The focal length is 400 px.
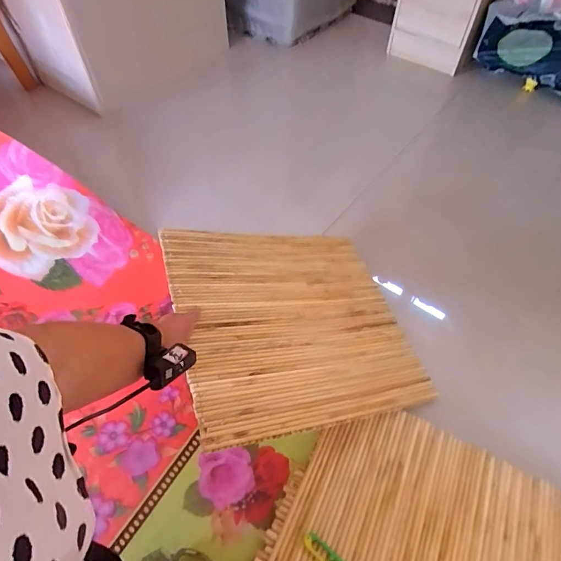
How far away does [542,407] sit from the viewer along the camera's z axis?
2125mm

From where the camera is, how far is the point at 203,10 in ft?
4.63

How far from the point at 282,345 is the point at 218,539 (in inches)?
12.44

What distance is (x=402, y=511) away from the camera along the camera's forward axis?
62.9 centimetres

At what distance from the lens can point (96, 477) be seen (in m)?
0.67

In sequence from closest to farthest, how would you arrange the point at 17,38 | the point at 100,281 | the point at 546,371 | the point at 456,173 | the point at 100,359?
the point at 100,359 < the point at 100,281 < the point at 17,38 < the point at 456,173 < the point at 546,371

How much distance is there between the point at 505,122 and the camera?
160.1 centimetres

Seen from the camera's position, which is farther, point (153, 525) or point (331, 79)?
point (331, 79)

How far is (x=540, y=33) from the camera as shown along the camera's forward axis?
1.24 metres

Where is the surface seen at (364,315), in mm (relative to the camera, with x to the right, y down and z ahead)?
(174, 72, 825)

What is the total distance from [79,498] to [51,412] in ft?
0.21

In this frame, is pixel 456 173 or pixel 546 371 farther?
pixel 546 371

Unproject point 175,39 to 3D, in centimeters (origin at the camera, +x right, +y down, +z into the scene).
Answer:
(-37.8, -86.4, 143.4)

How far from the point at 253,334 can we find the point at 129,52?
1321mm

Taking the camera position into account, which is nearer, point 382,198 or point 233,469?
point 233,469

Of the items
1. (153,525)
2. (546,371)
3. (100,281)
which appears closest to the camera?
(153,525)

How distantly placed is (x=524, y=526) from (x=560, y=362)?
6.044ft

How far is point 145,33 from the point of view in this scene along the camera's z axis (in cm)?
141.2

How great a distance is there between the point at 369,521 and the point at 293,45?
178.9 centimetres

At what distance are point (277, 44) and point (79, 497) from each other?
73.00 inches

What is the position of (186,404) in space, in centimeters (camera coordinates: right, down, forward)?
(-17.4, 23.0, 73.8)

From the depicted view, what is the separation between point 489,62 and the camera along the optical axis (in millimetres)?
1427

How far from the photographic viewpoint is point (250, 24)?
1.65 m
